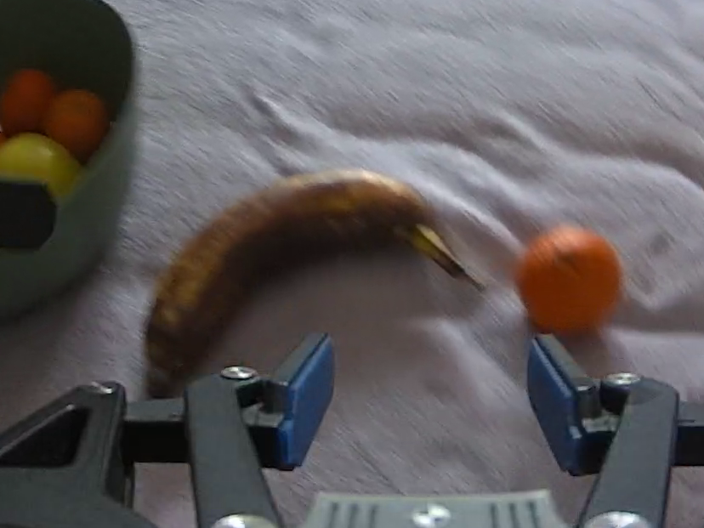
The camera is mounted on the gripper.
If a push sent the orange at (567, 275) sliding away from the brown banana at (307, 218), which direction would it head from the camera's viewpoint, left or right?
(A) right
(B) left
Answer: A
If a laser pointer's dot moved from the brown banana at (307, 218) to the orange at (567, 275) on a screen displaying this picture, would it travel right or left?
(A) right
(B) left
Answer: A
